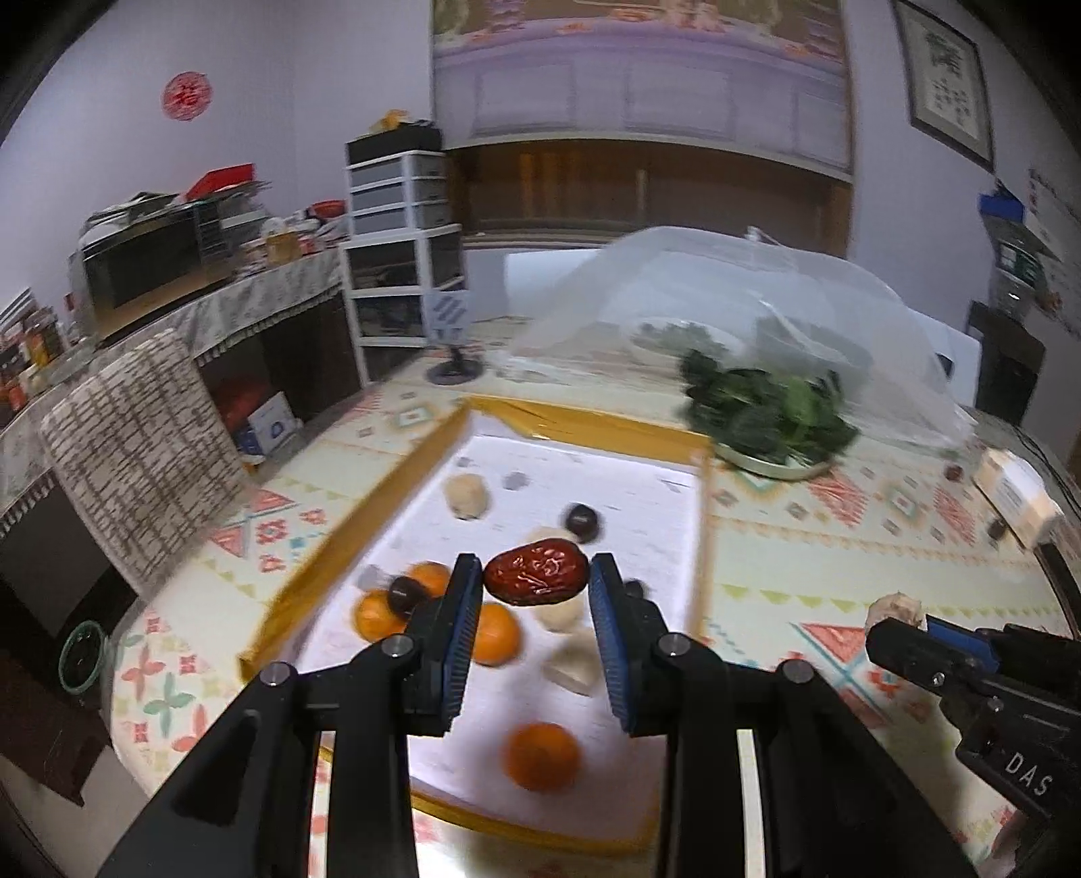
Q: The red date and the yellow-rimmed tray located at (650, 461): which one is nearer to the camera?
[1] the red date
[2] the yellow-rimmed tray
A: 1
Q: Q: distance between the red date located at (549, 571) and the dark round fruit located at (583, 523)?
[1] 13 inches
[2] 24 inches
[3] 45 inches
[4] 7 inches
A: 4
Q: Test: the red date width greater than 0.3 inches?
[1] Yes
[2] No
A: 1
